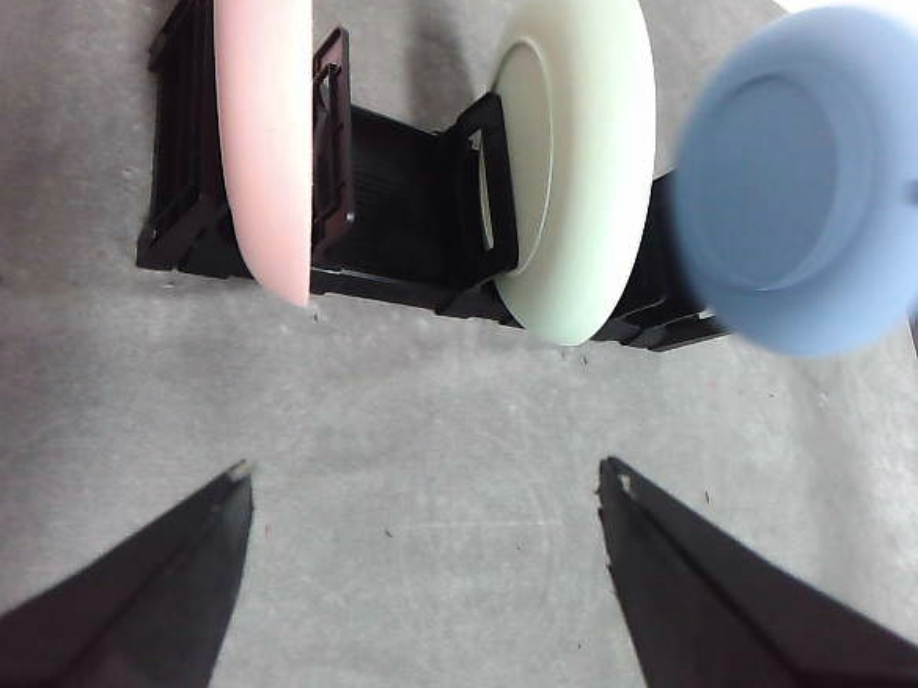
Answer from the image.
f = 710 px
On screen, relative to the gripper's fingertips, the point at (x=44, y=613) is lower.
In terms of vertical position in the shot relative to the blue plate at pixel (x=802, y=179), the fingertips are further down.
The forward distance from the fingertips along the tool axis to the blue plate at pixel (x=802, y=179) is 24.1 cm.
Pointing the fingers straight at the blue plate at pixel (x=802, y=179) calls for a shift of 18.0 cm to the right and 1.0 cm up.
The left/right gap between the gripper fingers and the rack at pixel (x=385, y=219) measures 2.6 cm to the left.
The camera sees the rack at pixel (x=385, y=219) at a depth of 42.3 cm.
